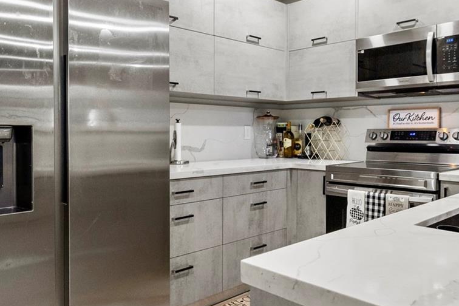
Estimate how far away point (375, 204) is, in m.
2.674
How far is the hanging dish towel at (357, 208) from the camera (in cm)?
276.6
